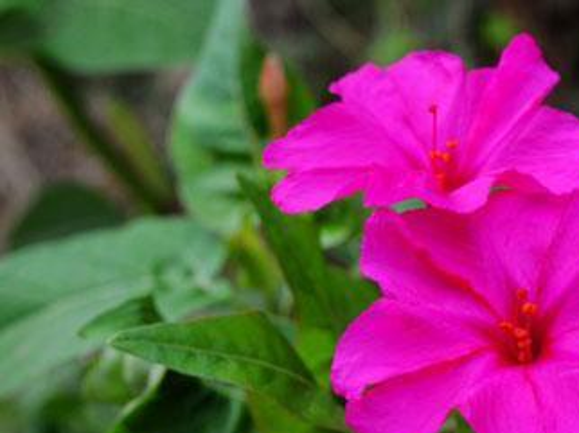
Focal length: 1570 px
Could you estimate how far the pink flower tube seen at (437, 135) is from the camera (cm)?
Its depth is about 13.9 centimeters.
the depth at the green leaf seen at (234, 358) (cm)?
12.8 centimeters or so.
